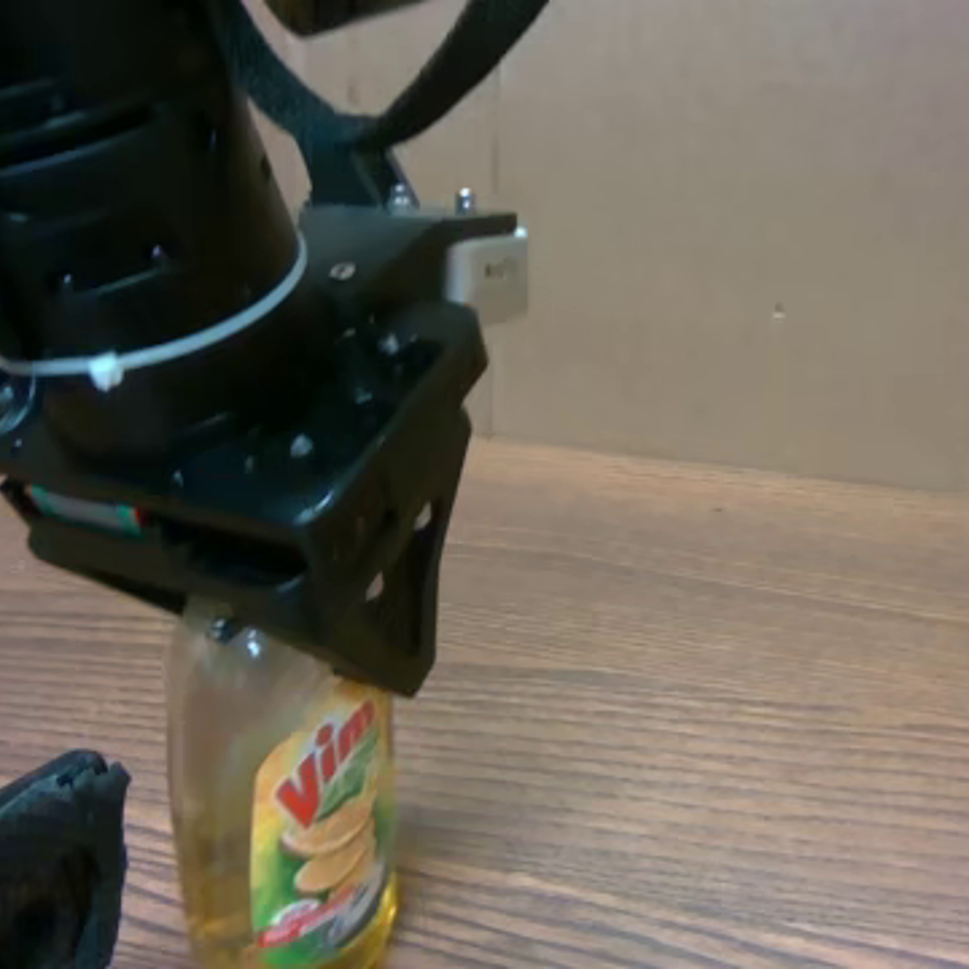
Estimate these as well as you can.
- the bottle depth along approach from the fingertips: 8.5 cm
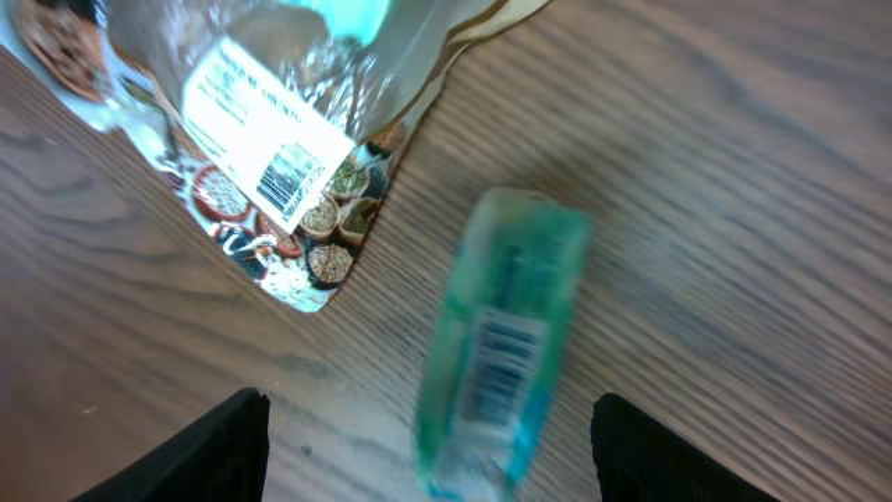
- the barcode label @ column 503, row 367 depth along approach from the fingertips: 1.3 cm
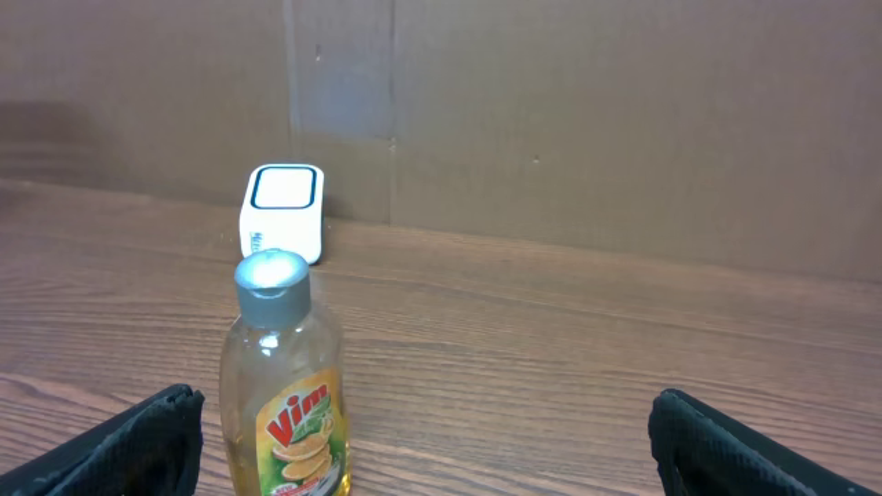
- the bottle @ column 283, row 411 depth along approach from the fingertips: 8.3 cm
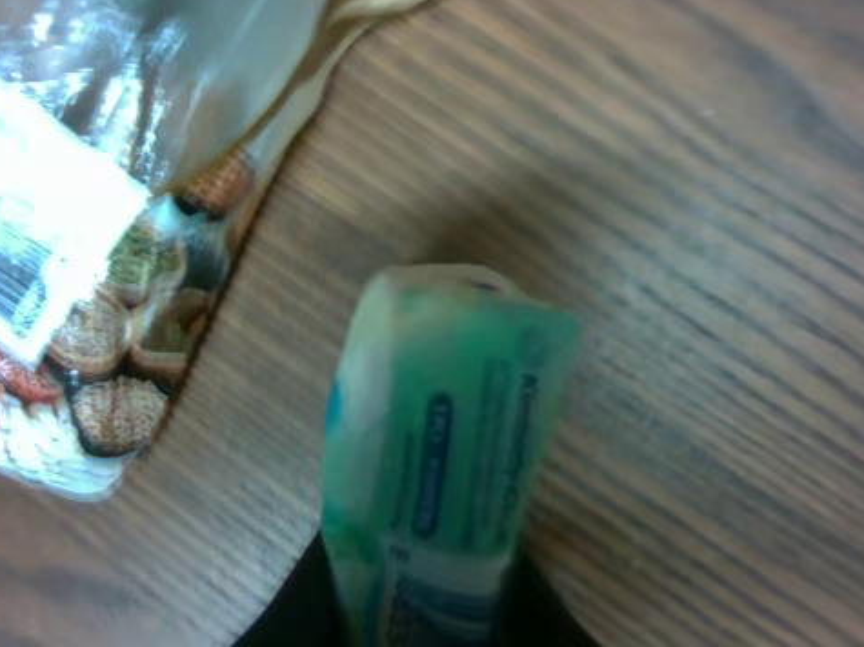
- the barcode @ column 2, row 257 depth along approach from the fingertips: 1.6 cm
